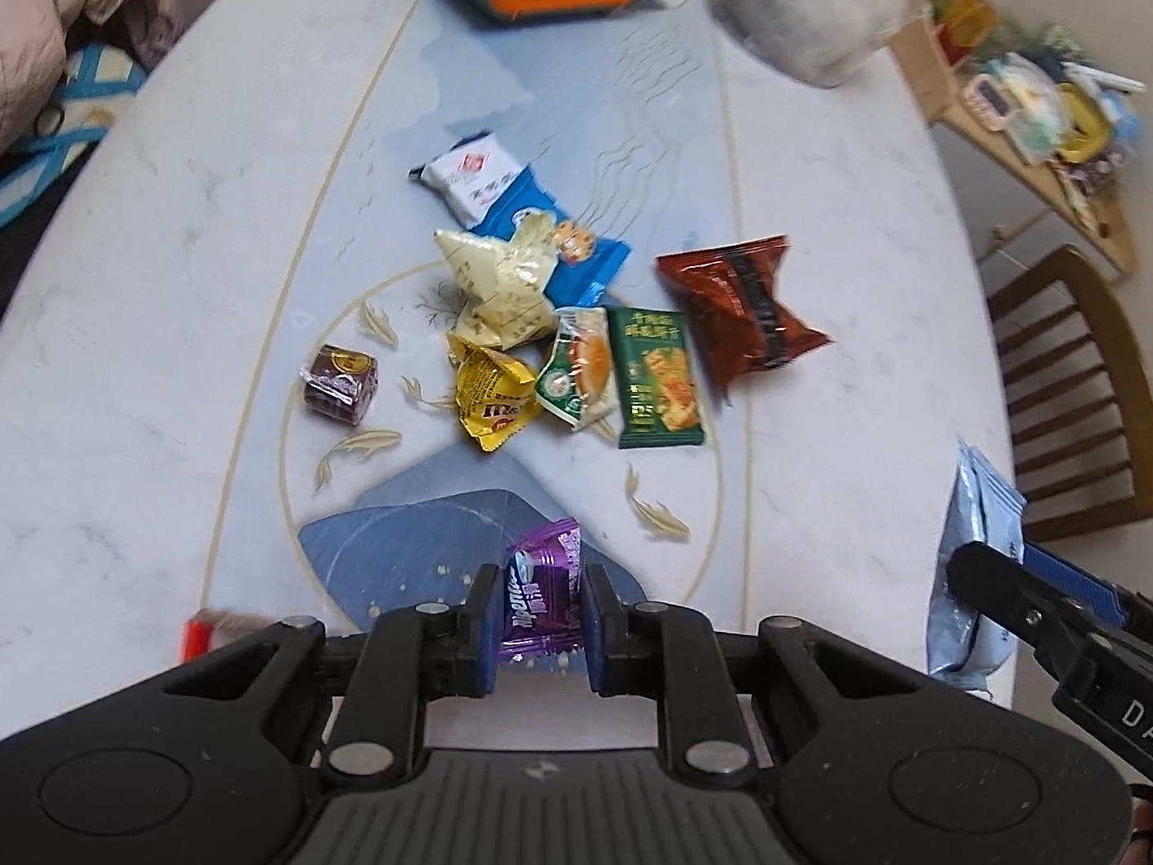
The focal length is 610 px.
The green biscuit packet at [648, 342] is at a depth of 0.352 m.
